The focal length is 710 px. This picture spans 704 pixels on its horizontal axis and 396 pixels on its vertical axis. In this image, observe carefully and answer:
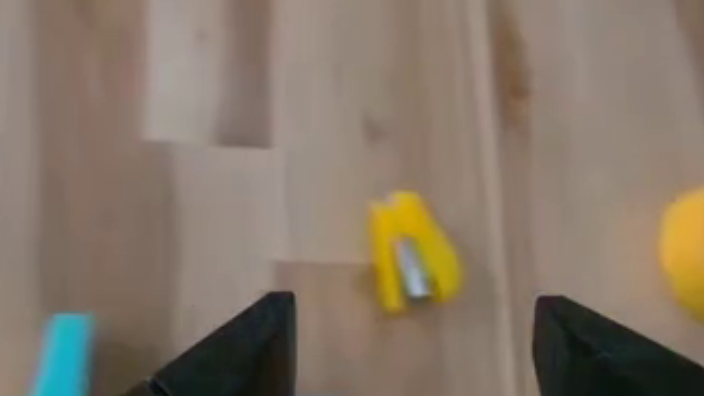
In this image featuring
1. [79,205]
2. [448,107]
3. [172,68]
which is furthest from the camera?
[448,107]

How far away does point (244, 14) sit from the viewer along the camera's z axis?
25.9 cm

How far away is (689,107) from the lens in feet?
1.012

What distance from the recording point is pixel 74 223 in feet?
0.731

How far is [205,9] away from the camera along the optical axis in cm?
25.5

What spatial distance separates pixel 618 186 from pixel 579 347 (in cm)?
21.5

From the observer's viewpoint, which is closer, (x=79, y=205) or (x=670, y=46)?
(x=79, y=205)

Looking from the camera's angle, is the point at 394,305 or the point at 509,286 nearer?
the point at 394,305

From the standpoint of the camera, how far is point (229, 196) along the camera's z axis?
239 mm

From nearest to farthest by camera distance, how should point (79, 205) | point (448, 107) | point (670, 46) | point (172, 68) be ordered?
1. point (79, 205)
2. point (172, 68)
3. point (448, 107)
4. point (670, 46)

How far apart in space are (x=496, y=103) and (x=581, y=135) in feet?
0.128

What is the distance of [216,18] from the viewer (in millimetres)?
255

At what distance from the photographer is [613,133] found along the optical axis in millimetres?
293

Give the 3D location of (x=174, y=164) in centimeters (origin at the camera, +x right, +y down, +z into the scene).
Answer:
(-5.9, -1.1, 23.7)

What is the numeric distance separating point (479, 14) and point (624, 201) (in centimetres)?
9.7

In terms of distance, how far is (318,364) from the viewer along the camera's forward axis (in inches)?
9.16

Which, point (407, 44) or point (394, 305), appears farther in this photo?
point (407, 44)

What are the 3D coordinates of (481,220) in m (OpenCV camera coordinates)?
(0.049, 0.009, 0.264)

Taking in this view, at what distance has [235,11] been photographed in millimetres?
258

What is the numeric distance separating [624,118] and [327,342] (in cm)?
16.0

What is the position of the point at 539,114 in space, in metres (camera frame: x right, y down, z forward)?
(0.076, -0.034, 0.285)

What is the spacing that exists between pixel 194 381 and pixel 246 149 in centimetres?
17.6

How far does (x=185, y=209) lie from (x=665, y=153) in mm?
200
